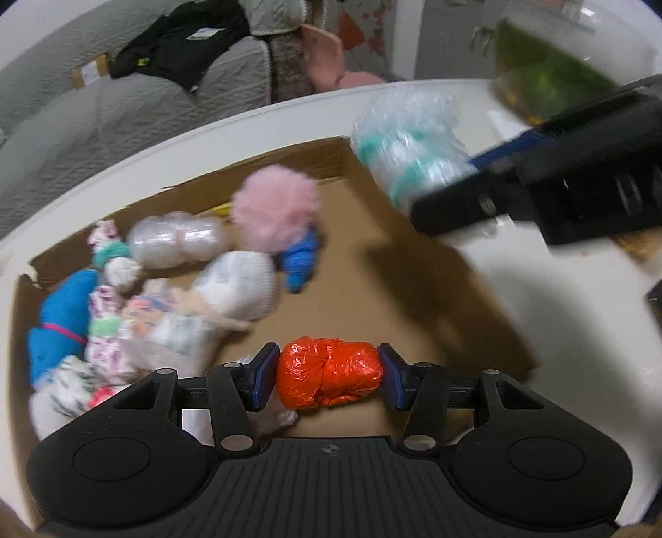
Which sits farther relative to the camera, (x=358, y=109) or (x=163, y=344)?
(x=358, y=109)

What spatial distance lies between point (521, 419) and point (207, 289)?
0.508ft

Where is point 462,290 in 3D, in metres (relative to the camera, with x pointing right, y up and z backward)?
(0.081, 0.004, -0.177)

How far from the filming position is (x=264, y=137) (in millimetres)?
290

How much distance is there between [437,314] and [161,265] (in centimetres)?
18.3

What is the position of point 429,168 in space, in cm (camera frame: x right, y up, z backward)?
(4.2, 5.5, -11.9)

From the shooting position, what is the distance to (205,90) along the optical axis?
672mm

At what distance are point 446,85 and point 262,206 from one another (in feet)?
1.40

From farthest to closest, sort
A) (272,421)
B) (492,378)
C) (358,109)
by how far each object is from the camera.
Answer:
(358,109), (272,421), (492,378)

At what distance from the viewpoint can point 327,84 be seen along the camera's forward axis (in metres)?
0.76

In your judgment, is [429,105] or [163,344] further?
[163,344]

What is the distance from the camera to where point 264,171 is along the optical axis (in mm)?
182

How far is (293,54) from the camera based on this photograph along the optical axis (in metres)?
0.70

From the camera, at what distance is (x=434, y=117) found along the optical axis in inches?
4.82

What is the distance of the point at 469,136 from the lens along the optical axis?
1.018 feet

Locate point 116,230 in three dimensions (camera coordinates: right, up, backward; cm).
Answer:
(-15.8, 4.9, -18.5)

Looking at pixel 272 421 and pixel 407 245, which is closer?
pixel 272 421

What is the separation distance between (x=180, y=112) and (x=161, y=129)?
0.07m

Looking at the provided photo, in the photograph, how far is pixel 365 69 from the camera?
1052 millimetres

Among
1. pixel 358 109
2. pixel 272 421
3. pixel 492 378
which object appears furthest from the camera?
pixel 358 109

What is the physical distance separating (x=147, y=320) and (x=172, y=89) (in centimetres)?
80.6

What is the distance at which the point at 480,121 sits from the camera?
332mm
